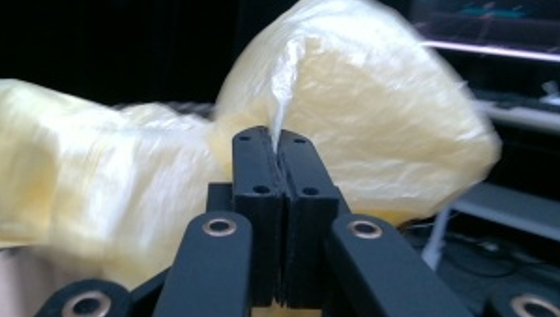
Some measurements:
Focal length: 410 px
Q: Less than 0.6 feet between the lens and pixel (x=289, y=269)? Answer yes or no.
A: yes
Q: Less than 3 feet between the lens and pixel (x=523, y=235)? Answer yes or no.
A: no
Q: Less than 7 feet between the lens and pixel (x=446, y=8)? Answer yes or no.
A: yes
Q: Less than 10 feet between the lens and pixel (x=480, y=242)? Answer yes or no.
A: yes
Q: Less than 13 feet between the lens and pixel (x=551, y=44)? Answer yes or no.
A: yes
